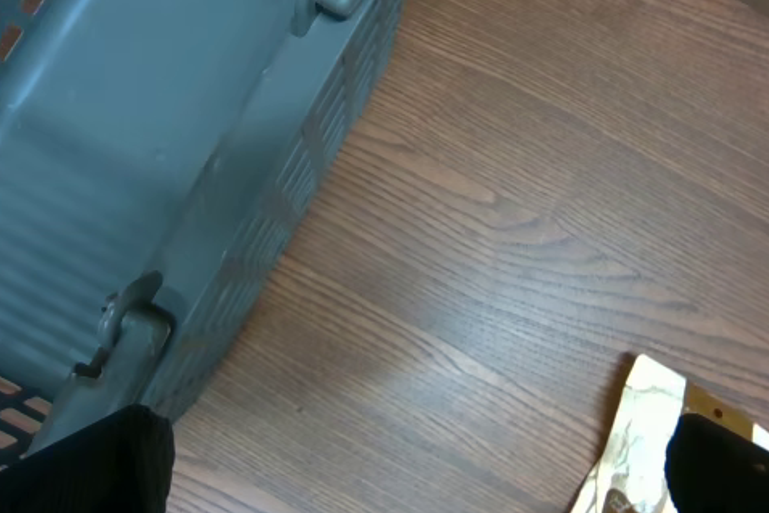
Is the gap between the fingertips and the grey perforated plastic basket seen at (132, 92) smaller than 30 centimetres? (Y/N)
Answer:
N
